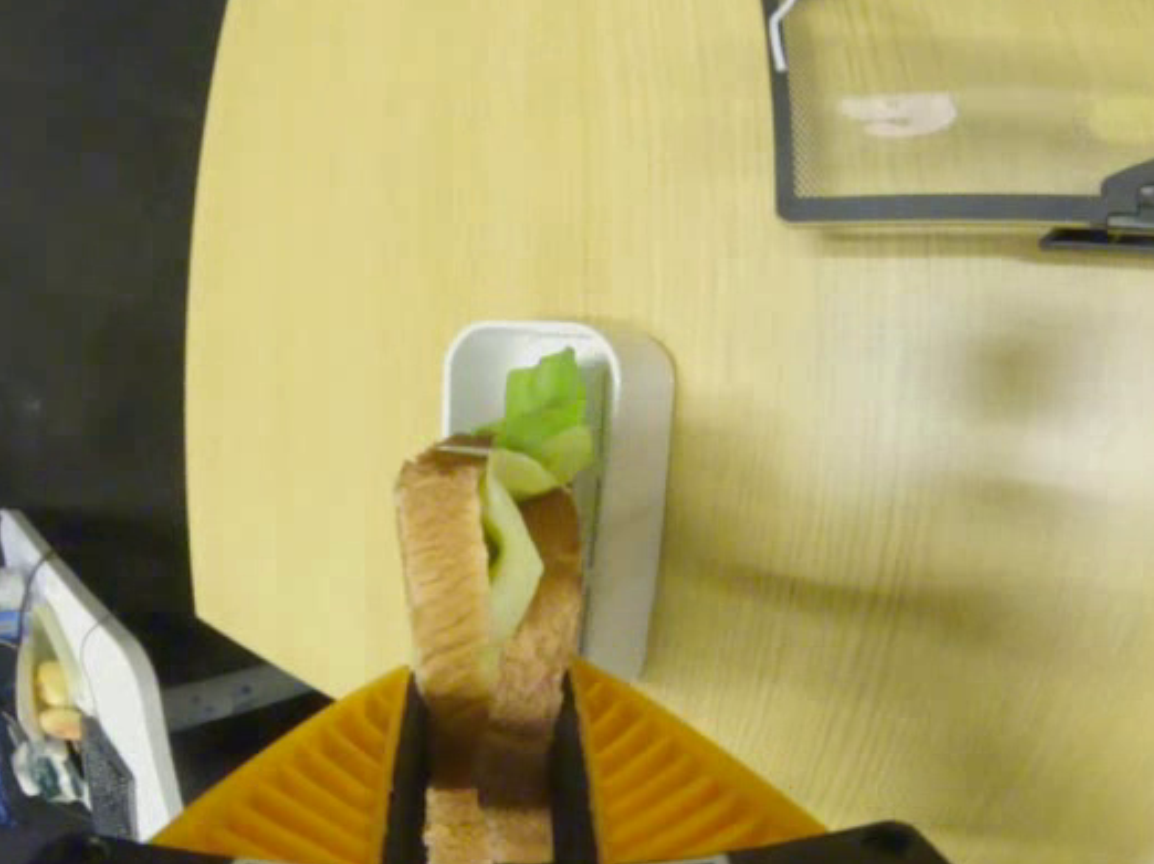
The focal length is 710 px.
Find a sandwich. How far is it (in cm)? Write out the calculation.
Position in the image: (476, 577)
Edges: (410, 610), (582, 610)
Size in pixels = 582 - 410 = 172 px
True size ≈ 3.2 cm
Depth = focal length × true size / size in pixels = 710 × 3.2 / 172 = 13.2 cm
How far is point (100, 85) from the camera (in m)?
0.662
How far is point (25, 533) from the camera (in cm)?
70.9
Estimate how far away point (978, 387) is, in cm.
18.5
